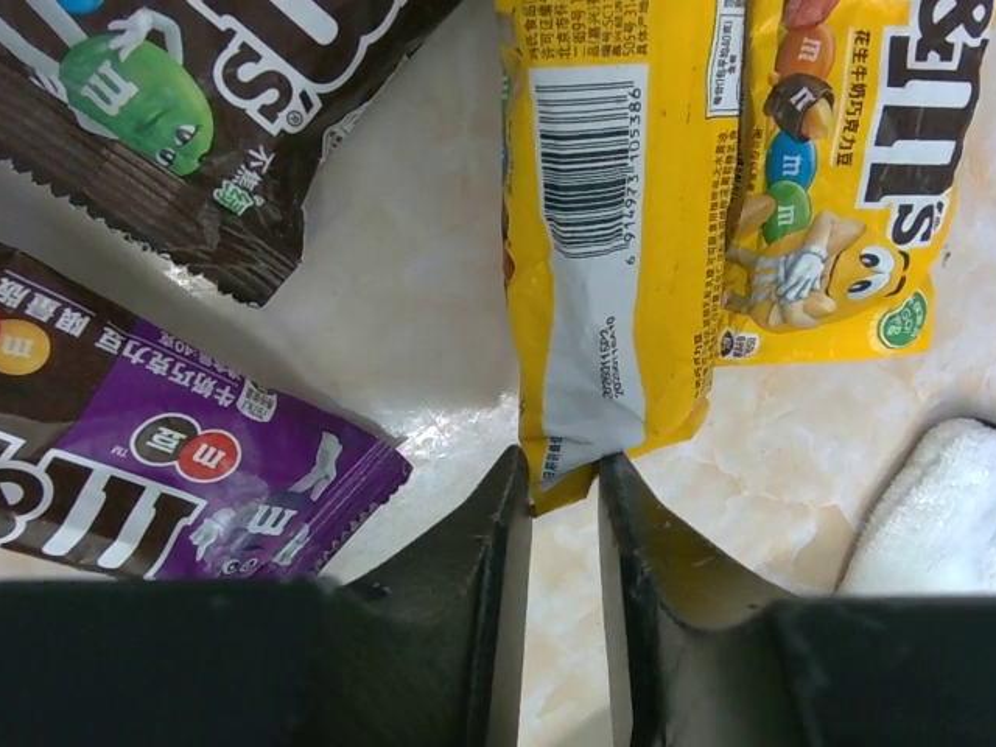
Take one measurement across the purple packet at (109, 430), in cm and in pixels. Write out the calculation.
True size ≈ 4.5 cm
Edge pixels: (48, 559), (158, 327)
Size in pixels = √((158 - 48)² + (559 - 327)²) = 257 px
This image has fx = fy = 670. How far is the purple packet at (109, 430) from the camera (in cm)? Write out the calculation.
Distance from the camera = focal length × true size / size in pixels = 670 × 4.5 / 257 = 11.7 cm
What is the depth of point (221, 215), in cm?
11.7
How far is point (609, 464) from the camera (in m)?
0.129
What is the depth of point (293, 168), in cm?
11.5
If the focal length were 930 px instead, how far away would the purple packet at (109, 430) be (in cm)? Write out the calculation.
Distance from the camera = focal length × true size / size in pixels = 930 × 4.5 / 257 = 16.3 cm
